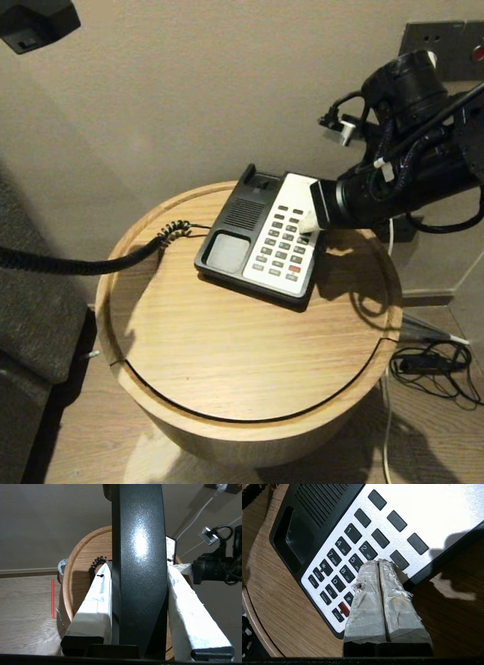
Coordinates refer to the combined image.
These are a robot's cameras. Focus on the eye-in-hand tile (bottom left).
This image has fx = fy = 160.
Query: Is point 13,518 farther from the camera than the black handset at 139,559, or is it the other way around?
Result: point 13,518
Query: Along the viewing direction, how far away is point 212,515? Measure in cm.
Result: approximately 71.6 cm
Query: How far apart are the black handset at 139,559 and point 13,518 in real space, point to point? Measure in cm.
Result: approximately 55.8 cm
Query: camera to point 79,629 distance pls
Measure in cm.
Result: approximately 6.4 cm
